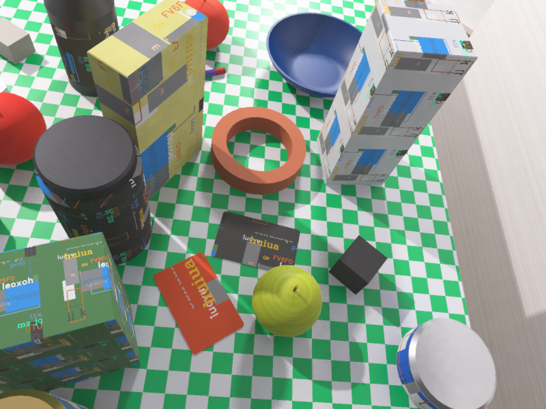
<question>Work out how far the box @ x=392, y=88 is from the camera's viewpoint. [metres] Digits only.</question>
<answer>0.366</answer>
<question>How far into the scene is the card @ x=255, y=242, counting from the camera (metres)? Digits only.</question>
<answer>0.445</answer>
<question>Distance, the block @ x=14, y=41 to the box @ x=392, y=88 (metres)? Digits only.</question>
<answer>0.427</answer>
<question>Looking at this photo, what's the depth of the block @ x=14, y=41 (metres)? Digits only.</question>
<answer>0.487</answer>
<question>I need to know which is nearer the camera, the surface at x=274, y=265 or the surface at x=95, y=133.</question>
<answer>surface at x=95, y=133</answer>
